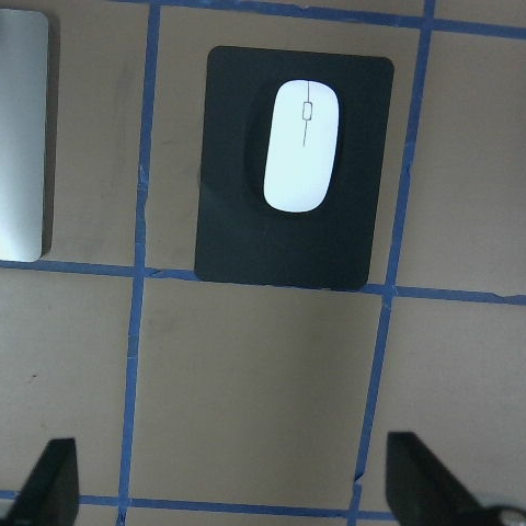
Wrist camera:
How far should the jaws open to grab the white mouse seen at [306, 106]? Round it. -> 6 cm.
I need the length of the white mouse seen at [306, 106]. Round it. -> 11 cm.
